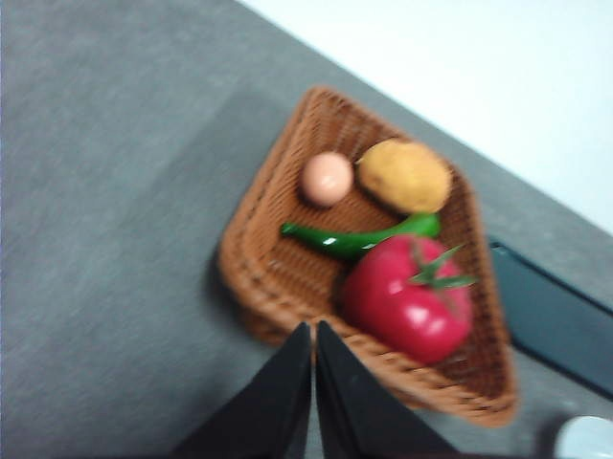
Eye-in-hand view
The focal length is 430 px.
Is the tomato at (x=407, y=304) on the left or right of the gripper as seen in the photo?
right

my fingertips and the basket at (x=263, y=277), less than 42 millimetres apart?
no

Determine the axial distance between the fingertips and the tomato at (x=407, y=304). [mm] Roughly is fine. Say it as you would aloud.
one hundred thirteen millimetres

